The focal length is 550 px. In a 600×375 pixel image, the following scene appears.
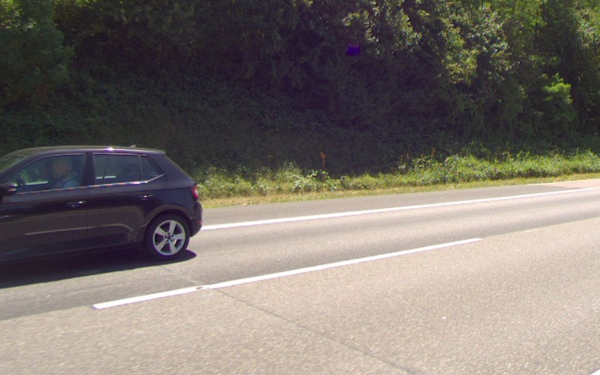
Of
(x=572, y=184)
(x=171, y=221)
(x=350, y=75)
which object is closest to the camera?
(x=171, y=221)

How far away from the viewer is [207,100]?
2125 centimetres

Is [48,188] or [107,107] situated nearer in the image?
[48,188]

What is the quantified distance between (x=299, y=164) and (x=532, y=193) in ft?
26.5

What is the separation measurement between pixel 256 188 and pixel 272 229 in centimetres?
757

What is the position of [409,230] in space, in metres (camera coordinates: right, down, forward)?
(1.91, 0.72, 9.61)

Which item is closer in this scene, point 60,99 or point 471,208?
point 471,208

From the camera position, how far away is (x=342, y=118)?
23942mm

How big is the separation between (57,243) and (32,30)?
34.5ft

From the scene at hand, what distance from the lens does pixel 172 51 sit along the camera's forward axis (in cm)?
2128

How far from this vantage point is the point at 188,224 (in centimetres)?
762

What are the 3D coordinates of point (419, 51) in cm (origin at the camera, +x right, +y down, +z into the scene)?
(580, -634, 2620)

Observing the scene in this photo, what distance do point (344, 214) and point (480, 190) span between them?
773 cm

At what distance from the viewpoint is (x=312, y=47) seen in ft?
74.8

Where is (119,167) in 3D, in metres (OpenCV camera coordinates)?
(-2.33, -0.25, 7.38)

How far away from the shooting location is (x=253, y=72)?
73.2 feet

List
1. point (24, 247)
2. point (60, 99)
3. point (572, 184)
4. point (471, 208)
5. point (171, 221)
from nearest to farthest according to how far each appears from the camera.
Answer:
point (24, 247)
point (171, 221)
point (471, 208)
point (60, 99)
point (572, 184)

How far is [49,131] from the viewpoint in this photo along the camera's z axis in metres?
16.1

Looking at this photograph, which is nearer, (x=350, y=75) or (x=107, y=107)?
(x=107, y=107)

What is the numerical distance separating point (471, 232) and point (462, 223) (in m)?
1.07

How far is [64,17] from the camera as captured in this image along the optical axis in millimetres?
20720

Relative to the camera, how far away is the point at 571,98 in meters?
31.5

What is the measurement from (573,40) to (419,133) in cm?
1732
